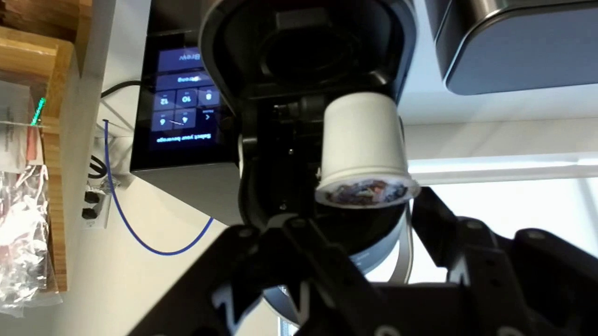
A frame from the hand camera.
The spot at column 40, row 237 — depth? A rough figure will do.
256 mm
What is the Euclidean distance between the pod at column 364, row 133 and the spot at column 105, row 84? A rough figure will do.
690 mm
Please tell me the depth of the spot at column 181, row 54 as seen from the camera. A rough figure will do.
284 mm
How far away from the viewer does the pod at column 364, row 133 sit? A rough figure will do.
162 mm
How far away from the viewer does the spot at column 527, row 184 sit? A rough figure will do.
1057 mm
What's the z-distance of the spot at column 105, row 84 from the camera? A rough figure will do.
690 mm
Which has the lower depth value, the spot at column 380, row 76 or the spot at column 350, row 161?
the spot at column 350, row 161
